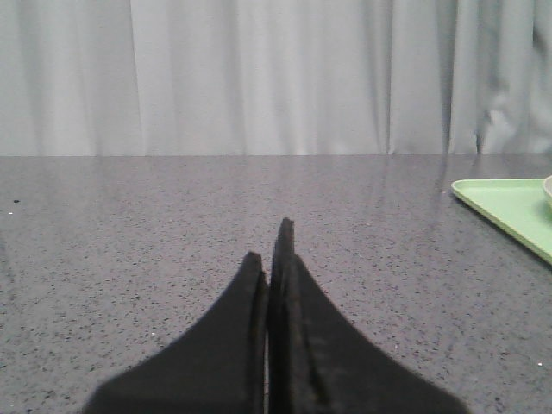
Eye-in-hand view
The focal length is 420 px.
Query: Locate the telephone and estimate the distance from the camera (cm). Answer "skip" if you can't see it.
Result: skip
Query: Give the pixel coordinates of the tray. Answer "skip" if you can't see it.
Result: column 510, row 207
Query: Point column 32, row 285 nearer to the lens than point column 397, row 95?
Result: Yes
